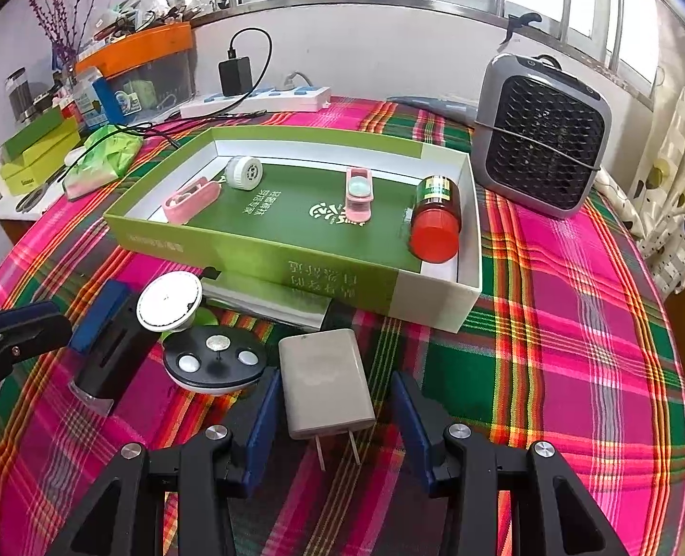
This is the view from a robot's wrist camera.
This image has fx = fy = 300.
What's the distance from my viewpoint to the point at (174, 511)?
7.8cm
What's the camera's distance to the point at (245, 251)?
13.9cm
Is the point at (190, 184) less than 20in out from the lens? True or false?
true
